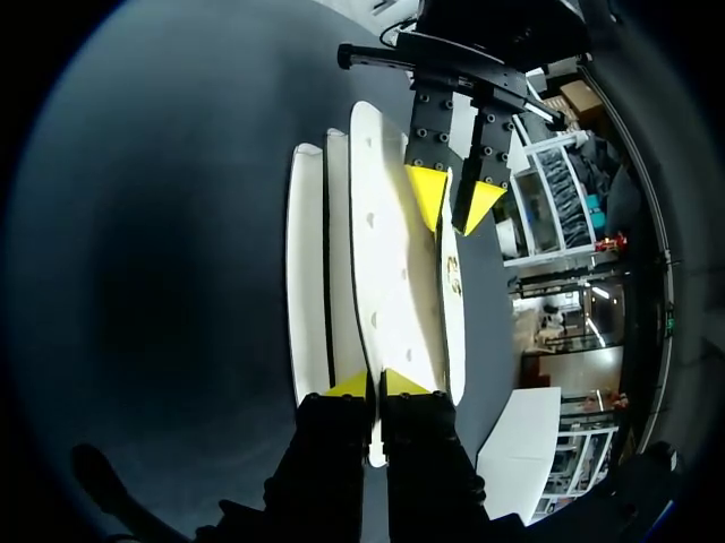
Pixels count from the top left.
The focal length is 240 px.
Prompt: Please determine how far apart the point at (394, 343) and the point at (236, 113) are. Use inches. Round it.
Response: about 7 in

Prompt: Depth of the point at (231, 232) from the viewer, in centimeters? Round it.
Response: about 11 cm

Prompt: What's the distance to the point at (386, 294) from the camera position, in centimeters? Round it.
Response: about 12 cm

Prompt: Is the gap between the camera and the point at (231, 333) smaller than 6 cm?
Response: no

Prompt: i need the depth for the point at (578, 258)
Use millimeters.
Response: about 1771 mm

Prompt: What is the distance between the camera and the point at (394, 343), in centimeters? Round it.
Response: about 12 cm

